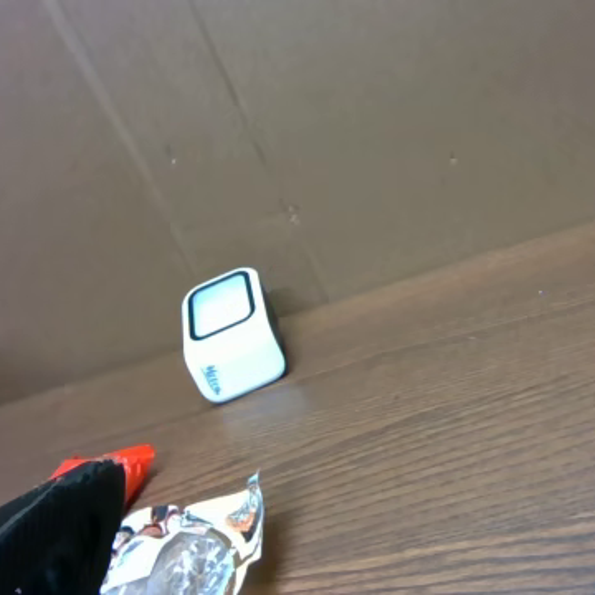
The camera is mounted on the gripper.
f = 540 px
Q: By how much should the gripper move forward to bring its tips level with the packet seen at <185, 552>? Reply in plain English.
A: In the pointing direction, the distance still to close between the jaws and the packet seen at <185, 552> is 0.155 metres.
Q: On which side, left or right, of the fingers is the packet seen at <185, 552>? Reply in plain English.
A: The side of the gripper that the packet seen at <185, 552> is on is the left.
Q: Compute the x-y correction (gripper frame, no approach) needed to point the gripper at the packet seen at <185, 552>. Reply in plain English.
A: The in-plane displacement from the gripper axis to the packet seen at <185, 552> amounts to 0.116 metres left and 0.203 metres down.
